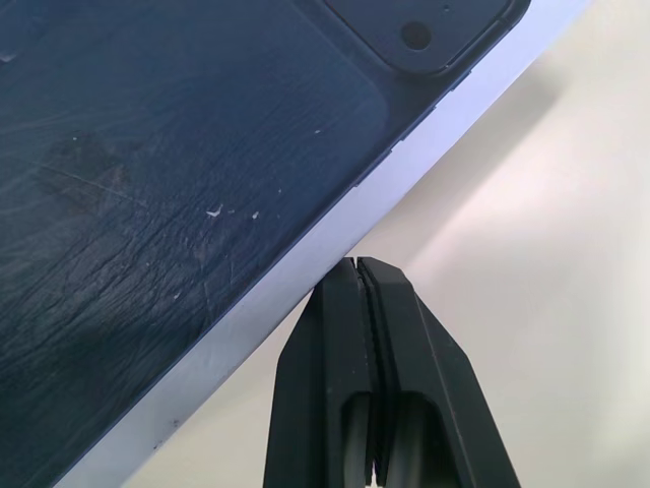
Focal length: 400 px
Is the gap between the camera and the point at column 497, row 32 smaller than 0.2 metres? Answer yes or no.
Yes

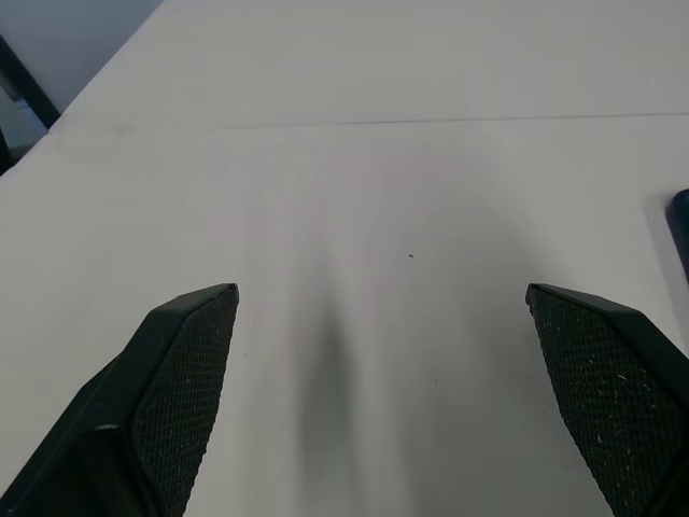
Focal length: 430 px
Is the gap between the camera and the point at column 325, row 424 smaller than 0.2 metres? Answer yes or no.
Yes

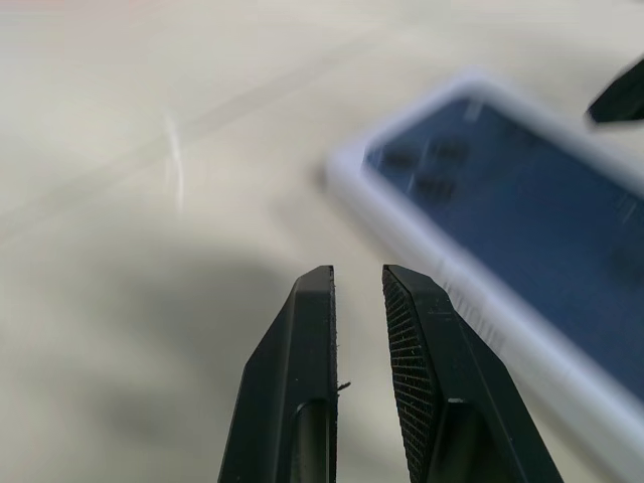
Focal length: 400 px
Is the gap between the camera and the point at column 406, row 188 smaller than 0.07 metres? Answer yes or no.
No

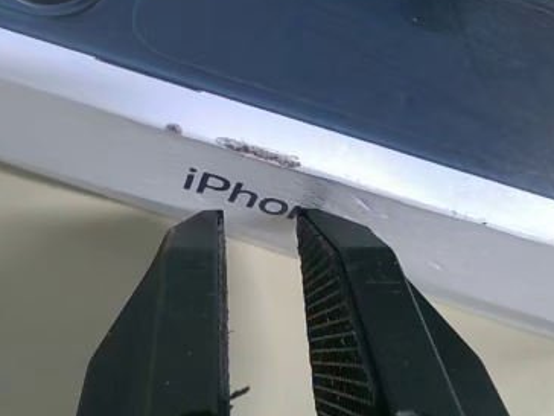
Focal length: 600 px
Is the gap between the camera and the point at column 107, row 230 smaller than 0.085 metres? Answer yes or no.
No

